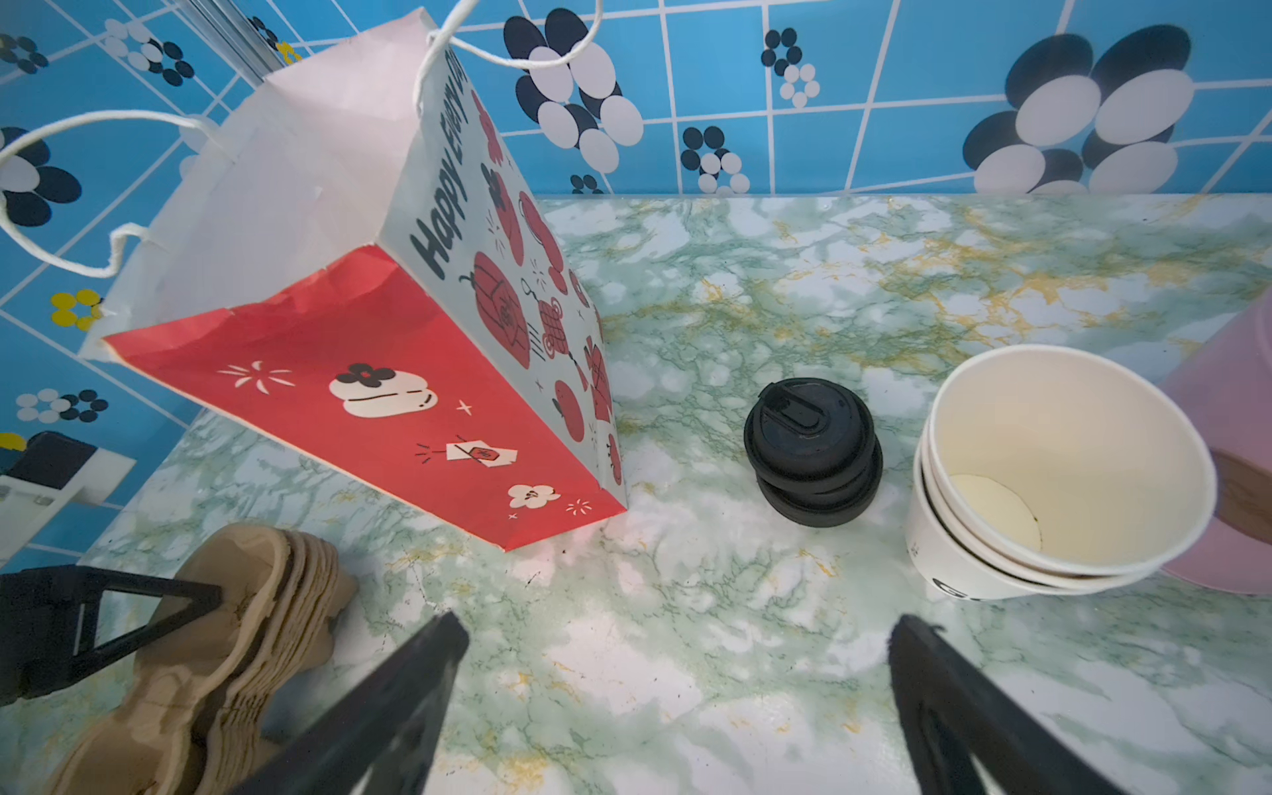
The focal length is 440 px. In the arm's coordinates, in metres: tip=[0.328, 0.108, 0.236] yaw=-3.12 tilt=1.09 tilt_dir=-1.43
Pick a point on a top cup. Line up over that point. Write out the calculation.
Top cup: at (1049, 421)
Spot straight below the gripper: (748, 687)
Gap right in the image ≈ 0.165 m
Gap up in the image ≈ 0.096 m
Image right, in the arm's axes = (cos(yaw), sin(yaw)) = (cos(-3.12), sin(-3.12)) = (-1.000, -0.022)
Image up, in the arm's axes = (-sin(yaw), cos(yaw)) = (0.022, -1.000)
Move = gap right × image right + gap up × image up = 0.165 × (-1.000, -0.022) + 0.096 × (0.022, -1.000) = (-0.163, -0.100) m
New position = tip + move = (0.328, 0.108) + (-0.163, -0.100) = (0.165, 0.008) m
Distance to move = √((-0.163)² + (-0.100)²) = 0.191 m
Lined up to begin with (within 0.02 m)? 0.191 ≥ 0.02, so no
